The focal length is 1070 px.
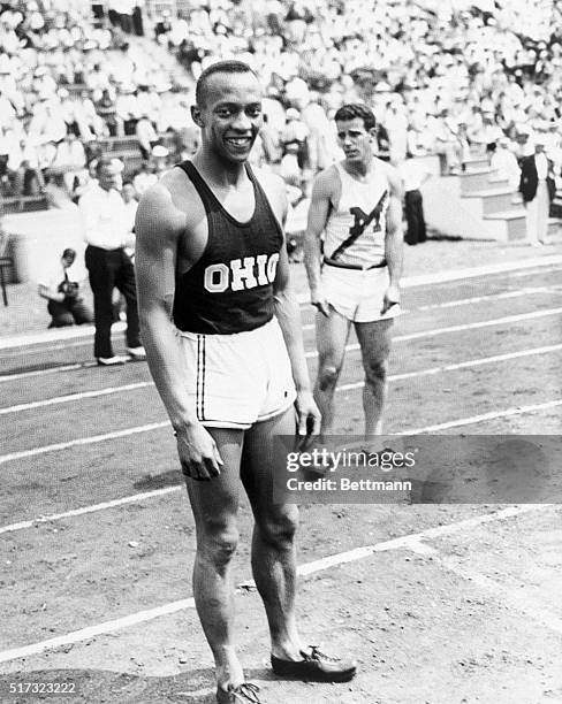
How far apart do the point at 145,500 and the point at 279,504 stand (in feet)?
7.85

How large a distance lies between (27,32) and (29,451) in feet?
34.5

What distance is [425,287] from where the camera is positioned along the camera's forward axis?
47.3 ft

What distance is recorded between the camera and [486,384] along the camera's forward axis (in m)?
8.31

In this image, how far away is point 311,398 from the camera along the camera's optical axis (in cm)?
383

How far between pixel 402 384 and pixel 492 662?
4.79 meters

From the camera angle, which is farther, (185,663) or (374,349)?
(374,349)

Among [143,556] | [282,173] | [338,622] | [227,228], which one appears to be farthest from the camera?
[282,173]

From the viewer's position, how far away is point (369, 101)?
20.1 m

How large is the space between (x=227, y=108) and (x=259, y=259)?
0.50 meters

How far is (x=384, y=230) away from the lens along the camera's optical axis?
6.06 metres

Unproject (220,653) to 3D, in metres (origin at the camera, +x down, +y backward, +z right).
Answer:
(0.99, -3.53, -0.20)

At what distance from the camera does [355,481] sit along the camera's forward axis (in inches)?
232

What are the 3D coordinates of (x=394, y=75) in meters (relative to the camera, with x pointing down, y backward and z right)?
(-5.27, -20.42, 2.16)

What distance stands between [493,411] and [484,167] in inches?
519

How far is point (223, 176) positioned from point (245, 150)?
12cm

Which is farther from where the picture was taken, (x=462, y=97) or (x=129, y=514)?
(x=462, y=97)

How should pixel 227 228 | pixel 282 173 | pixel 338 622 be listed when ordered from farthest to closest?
pixel 282 173 → pixel 338 622 → pixel 227 228

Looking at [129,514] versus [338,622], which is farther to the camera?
[129,514]

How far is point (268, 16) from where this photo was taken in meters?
19.0

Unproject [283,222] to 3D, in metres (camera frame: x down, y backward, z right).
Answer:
(-0.44, -3.68, 0.01)

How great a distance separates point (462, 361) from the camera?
30.4ft

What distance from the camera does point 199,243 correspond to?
335 cm
